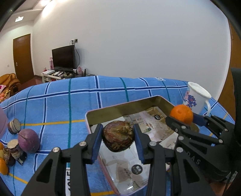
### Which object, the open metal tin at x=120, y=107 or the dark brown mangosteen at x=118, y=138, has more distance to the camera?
open metal tin

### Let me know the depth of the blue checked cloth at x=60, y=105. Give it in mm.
206

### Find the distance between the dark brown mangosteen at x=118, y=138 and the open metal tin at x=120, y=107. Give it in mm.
106

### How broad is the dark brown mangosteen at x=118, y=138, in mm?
37

